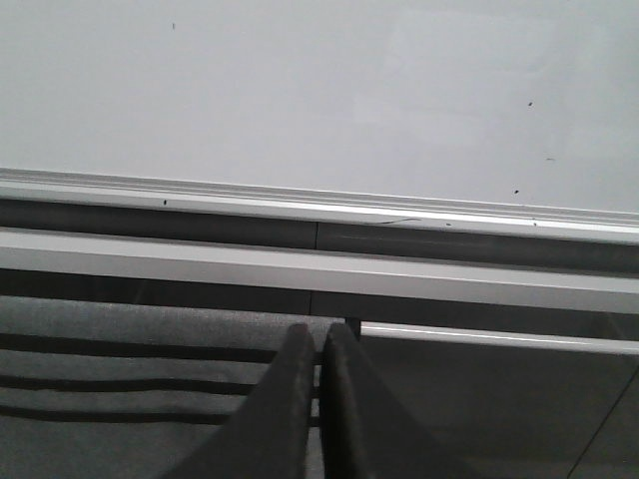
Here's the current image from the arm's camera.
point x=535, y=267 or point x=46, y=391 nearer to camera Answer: Point x=535, y=267 is in front.
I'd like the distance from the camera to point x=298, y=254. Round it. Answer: 33 centimetres or so.
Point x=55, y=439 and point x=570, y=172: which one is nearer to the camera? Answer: Point x=570, y=172, it seems.
